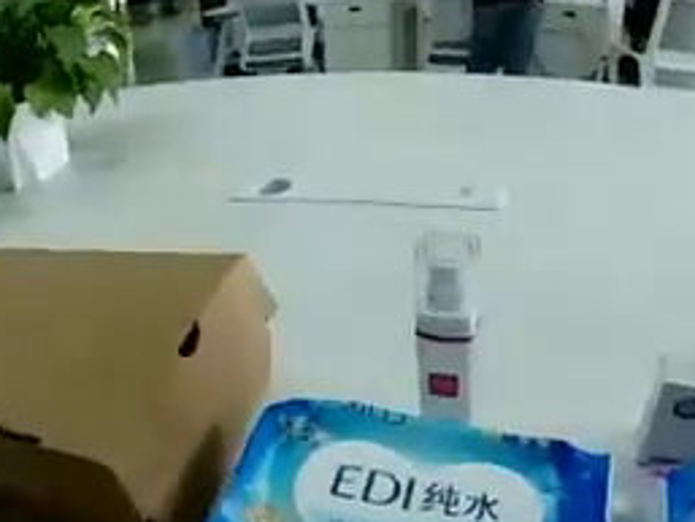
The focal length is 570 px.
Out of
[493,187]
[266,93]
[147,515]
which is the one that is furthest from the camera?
[266,93]

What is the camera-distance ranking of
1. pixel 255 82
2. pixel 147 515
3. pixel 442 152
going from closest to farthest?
1. pixel 147 515
2. pixel 442 152
3. pixel 255 82

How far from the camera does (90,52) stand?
29.07 inches

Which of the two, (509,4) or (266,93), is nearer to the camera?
(266,93)

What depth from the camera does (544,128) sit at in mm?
762

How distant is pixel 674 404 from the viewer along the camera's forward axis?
0.237 meters

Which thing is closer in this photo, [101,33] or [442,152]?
[442,152]

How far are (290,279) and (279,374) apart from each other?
11.6 centimetres

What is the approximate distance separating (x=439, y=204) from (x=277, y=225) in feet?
0.531

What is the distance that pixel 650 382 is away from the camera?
12.40 inches

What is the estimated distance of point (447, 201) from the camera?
56.4cm

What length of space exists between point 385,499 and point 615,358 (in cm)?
19.8

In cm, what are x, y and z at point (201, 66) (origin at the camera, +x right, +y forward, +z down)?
(-127.7, 448.5, -160.9)

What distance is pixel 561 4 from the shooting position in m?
2.664

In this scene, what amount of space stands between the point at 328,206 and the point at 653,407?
1.296 feet

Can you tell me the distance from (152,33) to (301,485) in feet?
18.140

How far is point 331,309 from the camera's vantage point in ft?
1.391

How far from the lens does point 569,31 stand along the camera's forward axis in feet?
8.906

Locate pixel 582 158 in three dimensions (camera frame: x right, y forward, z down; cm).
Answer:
(28.5, 65.4, -13.2)

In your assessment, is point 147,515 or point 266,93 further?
point 266,93

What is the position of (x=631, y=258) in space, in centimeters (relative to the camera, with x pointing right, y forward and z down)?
(24.1, 44.4, -0.5)

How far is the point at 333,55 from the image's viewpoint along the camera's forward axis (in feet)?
10.501

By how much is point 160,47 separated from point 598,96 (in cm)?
476.9
